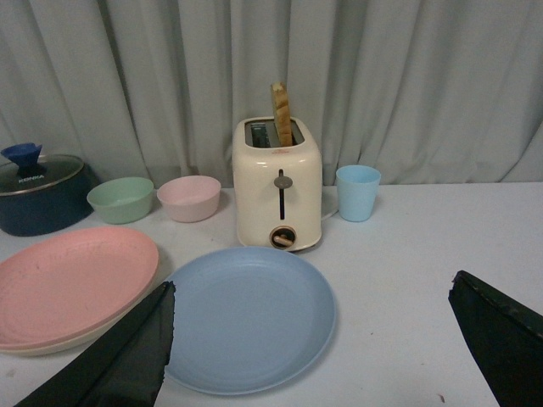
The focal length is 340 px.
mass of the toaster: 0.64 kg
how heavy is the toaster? 0.64 kg
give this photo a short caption toaster and pastel dishes on a white table
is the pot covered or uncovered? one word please covered
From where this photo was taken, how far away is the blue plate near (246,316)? 41.9 cm.
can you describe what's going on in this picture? a white table is set with a cream toaster, a blue plate, pink and green bowls, a light blue cup, a pink plate and a dark pot with a lid. a slice of bread is sticking up out of the toaster, and a pale grey curtain hangs behind everything. two dark gripper fingers poke in at the bottom corners.
